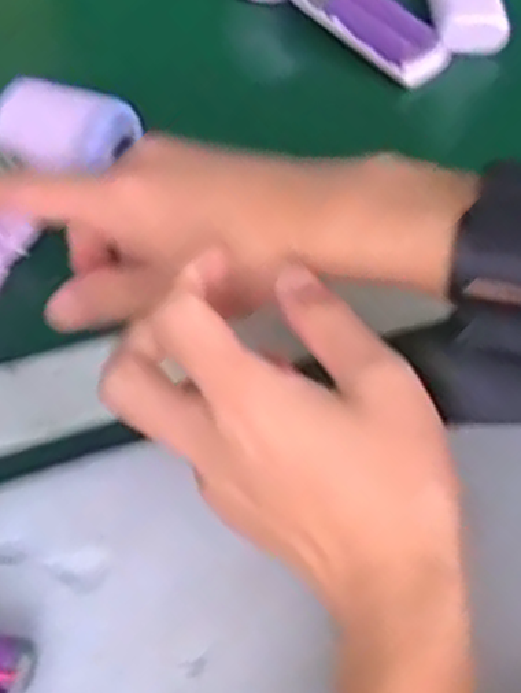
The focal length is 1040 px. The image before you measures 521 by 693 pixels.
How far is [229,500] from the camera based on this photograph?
1.090 ft

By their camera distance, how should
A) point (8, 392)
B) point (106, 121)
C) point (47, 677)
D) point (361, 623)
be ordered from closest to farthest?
point (361, 623)
point (47, 677)
point (8, 392)
point (106, 121)

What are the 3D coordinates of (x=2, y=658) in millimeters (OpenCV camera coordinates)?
(-83, 100, 342)

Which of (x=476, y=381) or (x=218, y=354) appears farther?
(x=476, y=381)

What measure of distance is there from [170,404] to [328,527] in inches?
2.50

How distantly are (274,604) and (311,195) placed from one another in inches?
5.68

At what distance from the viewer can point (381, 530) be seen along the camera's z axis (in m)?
0.310

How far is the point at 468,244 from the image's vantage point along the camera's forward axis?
343 mm

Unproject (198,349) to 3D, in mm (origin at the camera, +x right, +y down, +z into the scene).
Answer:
(-19, 1, 321)

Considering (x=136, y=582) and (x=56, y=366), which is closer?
(x=136, y=582)

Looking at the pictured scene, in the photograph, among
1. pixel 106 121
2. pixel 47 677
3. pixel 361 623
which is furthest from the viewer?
pixel 106 121

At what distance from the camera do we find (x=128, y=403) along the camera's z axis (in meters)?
0.342

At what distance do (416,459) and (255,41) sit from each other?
0.425 metres

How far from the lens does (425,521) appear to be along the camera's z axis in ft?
1.013

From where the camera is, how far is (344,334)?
0.331 m

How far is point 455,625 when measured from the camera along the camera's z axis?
11.80 inches

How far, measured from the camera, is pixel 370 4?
0.601 m

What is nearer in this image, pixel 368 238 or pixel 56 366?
pixel 368 238

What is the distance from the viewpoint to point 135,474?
394mm

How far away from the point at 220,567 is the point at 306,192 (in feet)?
0.450

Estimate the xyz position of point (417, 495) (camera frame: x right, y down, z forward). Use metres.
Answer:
(0.047, 0.044, 0.310)

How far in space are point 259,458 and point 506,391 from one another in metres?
0.101
